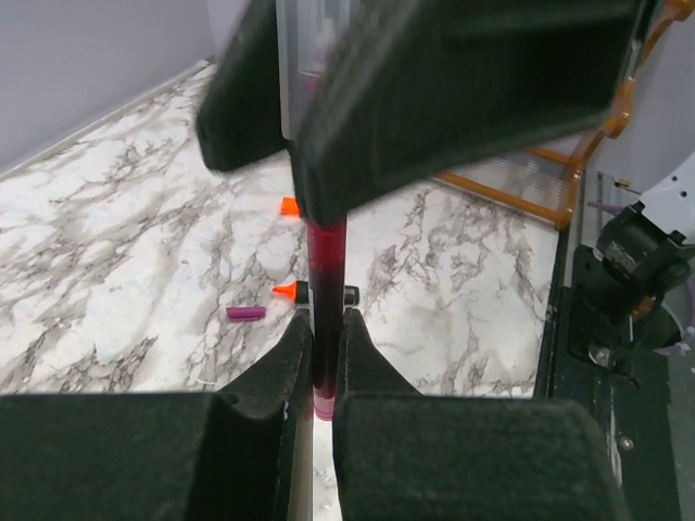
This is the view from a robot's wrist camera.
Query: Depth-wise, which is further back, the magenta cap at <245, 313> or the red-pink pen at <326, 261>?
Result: Of the pair the magenta cap at <245, 313> and the red-pink pen at <326, 261>, the one farther out is the magenta cap.
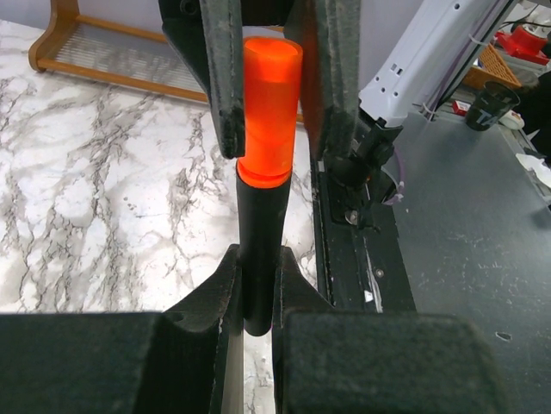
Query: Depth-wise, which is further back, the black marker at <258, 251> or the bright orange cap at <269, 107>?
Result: Of the pair the black marker at <258, 251> and the bright orange cap at <269, 107>, the one farther out is the black marker.
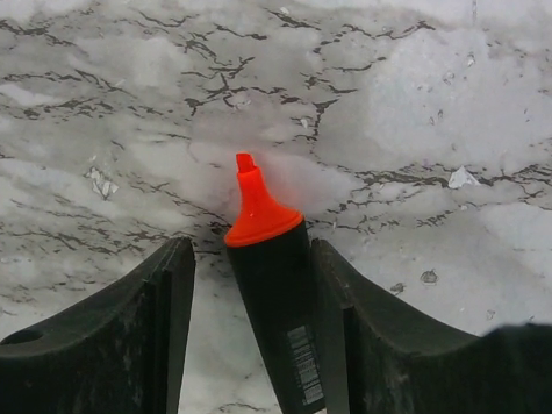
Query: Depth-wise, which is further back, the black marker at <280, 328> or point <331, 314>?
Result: Of the pair the black marker at <280, 328> and point <331, 314>, the one farther out is the black marker at <280, 328>.
